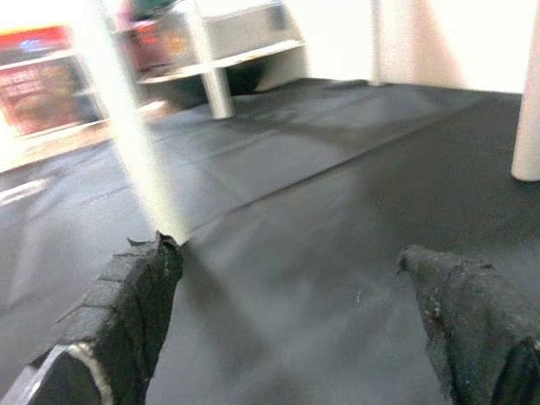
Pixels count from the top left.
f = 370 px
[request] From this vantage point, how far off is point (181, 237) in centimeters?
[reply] 34.1
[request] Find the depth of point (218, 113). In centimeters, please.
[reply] 75.1
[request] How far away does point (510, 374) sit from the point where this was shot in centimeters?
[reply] 6.3
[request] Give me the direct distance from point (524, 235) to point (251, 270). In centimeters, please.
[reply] 20.3
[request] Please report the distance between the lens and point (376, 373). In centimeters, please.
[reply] 19.4
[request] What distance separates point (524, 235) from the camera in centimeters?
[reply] 26.2
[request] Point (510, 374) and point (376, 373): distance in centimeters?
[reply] 14.6
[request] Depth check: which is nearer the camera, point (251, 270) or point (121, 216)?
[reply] point (251, 270)
